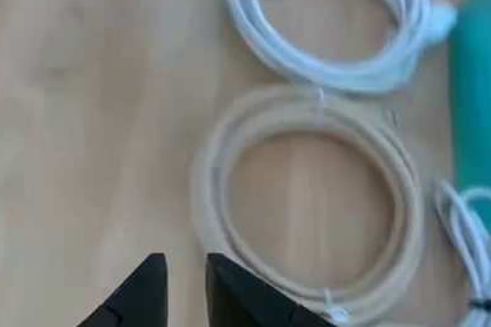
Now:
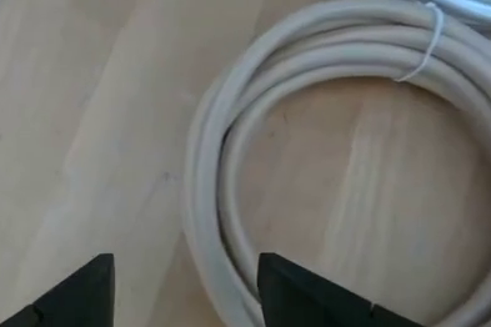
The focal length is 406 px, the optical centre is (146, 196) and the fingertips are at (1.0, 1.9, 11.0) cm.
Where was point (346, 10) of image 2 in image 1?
[270, 95]
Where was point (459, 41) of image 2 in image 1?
[338, 105]
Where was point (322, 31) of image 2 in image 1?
[260, 108]
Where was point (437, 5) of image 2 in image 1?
[319, 85]
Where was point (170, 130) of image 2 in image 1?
[177, 178]
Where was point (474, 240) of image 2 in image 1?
[376, 223]
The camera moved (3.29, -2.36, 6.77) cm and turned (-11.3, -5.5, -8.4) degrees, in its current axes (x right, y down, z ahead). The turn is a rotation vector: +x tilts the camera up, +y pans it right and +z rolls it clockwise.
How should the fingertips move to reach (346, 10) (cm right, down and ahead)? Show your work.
Same point in image 1: (270, 95)
Lens distortion: small
Corrected for the turn = (270, 95) rotated by (11.3, 5.5, 8.4) degrees = (346, 24)
Shift in y = 24 - 10 = 14 px
Pixels from centre = 24 - 196 = -172 px
Depth = (focal length · move down - pixels from centre · move ahead) / shift = (406 · (-2.36) - (-172) · 6.77) / 14 = (-958.16 - (-1164.44)) / 14 = 206.28 / 14 = 14.7 cm
Right of the camera ≈ 7.3 cm
Down from the camera ≈ -6.8 cm
From the fingertips = (right, down, depth) - fingertips = (7.3, -6.8, 14.7) - (1.0, 1.9, 11.0) = (6.3, -8.7, 3.7) cm
Between the fingers? no
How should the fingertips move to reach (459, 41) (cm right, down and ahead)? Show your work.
Same point in image 1: (338, 105)
Lens distortion: small
Corrected for the turn = (338, 105) rotated by (11.3, 5.5, 8.4) degrees = (421, 45)
Shift in x = 421 - 459 = -38 px
Pixels from centre = 421 - 146 = 275 px
Depth = (focal length · move right - pixels from centre · move ahead) / shift = (406 · 3.29 - 275 · 6.77) / (-38) = (1335.74 - 1861.75) / (-38) = -526.01 / (-38) = 13.8 cm
Right of the camera ≈ 10.8 cm
Down from the camera ≈ -5.3 cm
From the fingertips = (right, down, depth) - fingertips = (10.8, -5.3, 13.8) - (1.0, 1.9, 11.0) = (9.8, -7.2, 2.8) cm
Between the fingers? no
